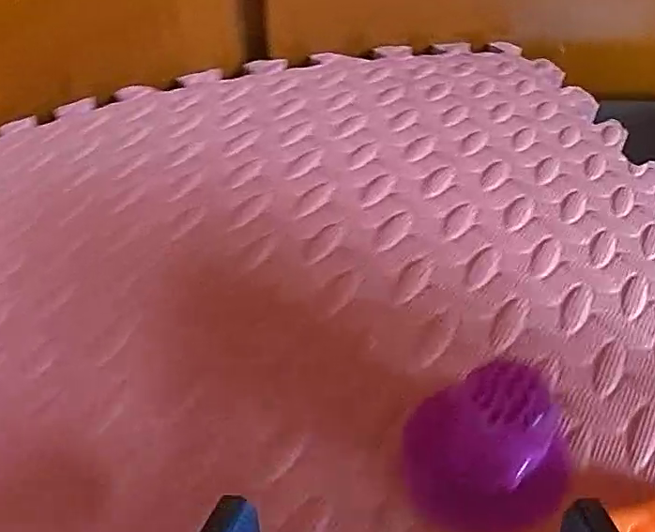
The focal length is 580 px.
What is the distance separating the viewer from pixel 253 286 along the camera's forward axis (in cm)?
24.0

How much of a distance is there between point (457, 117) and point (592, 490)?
23.4 centimetres

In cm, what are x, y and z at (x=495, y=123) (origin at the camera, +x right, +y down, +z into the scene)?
(9.8, -8.8, 33.0)

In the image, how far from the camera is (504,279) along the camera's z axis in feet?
0.784

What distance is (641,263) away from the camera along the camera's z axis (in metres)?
0.244

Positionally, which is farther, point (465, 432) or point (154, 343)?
point (154, 343)

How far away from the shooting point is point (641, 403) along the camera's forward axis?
19.1cm

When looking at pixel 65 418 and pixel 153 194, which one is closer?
pixel 65 418

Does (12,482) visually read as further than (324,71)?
No

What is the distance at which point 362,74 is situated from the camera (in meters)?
0.376

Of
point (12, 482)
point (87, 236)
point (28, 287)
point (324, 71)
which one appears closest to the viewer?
point (12, 482)

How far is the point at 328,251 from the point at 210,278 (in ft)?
0.172

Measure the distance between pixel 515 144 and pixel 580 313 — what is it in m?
0.128

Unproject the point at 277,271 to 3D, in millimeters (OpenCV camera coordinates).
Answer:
(-21, 2, 246)

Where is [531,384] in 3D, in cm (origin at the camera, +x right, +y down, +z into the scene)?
(5.7, 3.2, 15.1)

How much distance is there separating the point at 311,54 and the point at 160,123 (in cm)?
12.5

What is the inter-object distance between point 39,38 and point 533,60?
0.354m

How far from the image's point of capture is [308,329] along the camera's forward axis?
223 millimetres

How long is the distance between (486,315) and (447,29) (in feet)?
0.897

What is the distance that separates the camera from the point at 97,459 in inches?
7.32

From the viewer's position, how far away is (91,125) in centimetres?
35.0

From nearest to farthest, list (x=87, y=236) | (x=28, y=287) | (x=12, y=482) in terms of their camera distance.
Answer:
(x=12, y=482)
(x=28, y=287)
(x=87, y=236)

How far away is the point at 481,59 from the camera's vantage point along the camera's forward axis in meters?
0.395
